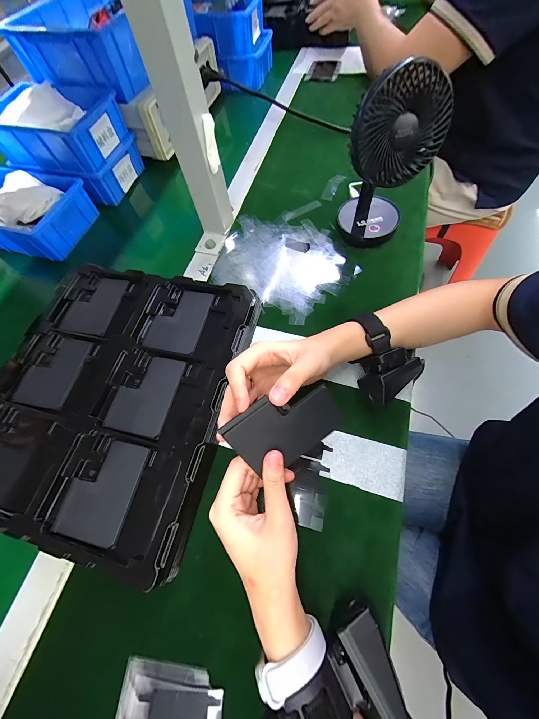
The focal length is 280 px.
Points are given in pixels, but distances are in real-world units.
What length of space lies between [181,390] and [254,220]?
0.323 meters

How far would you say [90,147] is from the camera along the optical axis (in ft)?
1.469

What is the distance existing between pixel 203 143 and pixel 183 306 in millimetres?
199

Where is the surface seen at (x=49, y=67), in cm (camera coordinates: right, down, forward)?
(-38.1, -50.5, 47.6)

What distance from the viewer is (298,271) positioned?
40.9 cm

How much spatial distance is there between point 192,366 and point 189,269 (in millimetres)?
189

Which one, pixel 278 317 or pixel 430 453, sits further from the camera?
pixel 430 453

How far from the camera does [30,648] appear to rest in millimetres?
254

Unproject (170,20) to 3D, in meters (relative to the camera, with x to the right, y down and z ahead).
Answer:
(-0.089, -0.304, 0.247)

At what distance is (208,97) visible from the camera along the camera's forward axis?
655 mm

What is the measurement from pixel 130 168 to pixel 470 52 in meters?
0.918

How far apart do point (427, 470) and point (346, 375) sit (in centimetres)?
22.3

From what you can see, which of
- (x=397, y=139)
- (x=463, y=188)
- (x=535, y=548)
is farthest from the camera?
(x=463, y=188)

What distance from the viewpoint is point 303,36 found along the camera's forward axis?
2.740ft

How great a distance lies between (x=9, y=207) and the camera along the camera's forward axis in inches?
17.08

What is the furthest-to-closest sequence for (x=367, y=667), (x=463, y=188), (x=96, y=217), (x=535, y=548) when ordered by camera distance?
(x=463, y=188) > (x=96, y=217) > (x=535, y=548) > (x=367, y=667)

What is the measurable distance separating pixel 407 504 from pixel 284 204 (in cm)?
53.5

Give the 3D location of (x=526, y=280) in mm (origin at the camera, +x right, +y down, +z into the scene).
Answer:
(269, -83, 288)

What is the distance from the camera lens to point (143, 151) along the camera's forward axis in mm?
552

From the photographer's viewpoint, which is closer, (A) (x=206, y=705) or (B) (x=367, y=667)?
(B) (x=367, y=667)

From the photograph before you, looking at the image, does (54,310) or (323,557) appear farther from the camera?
(54,310)

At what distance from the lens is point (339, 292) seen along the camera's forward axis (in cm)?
39.4

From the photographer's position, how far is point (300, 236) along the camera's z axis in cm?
44.7
